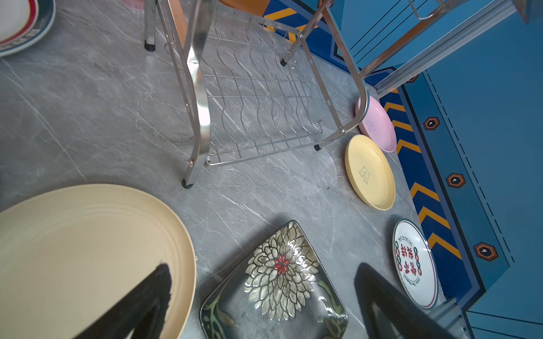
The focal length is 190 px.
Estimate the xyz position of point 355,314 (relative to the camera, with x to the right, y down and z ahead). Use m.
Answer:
(0.178, 0.271, 0.371)

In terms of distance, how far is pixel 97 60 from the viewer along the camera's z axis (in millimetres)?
271

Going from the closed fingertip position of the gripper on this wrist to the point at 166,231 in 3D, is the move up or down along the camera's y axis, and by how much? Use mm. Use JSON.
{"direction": "down", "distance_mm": 28}

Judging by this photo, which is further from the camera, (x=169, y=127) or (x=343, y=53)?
(x=343, y=53)

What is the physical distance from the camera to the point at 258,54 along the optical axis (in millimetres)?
460

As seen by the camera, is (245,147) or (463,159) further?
(463,159)

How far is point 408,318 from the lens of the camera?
2.52 inches

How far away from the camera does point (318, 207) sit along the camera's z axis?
0.405 metres

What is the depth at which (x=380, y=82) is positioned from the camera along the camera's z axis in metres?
0.803

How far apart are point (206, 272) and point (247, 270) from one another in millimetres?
58

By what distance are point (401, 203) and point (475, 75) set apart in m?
0.439

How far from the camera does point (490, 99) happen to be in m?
0.561

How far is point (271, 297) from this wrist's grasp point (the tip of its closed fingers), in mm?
246

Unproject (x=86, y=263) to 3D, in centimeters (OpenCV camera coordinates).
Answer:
(-19.1, 9.8, 20.4)

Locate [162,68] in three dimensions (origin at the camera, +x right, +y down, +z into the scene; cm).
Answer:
(-17.2, -15.4, 31.9)

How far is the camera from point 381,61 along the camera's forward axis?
1.054ft

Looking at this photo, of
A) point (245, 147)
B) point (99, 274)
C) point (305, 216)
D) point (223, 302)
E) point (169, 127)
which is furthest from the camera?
point (305, 216)

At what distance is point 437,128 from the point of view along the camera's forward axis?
0.657m

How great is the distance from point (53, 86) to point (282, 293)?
0.414m

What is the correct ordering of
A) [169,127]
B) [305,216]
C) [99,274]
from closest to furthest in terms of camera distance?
1. [99,274]
2. [169,127]
3. [305,216]

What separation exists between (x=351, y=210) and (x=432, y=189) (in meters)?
0.417

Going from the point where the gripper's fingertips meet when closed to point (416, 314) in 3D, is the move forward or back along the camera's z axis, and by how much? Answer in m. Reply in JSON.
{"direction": "back", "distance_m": 0.030}

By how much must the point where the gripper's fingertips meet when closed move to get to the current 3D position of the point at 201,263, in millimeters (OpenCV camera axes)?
(-86, 74, 169)

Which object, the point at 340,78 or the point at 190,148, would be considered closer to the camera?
the point at 190,148

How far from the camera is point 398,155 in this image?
74.9 cm

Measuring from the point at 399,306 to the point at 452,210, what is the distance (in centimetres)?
77.3

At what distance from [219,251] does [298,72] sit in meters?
0.466
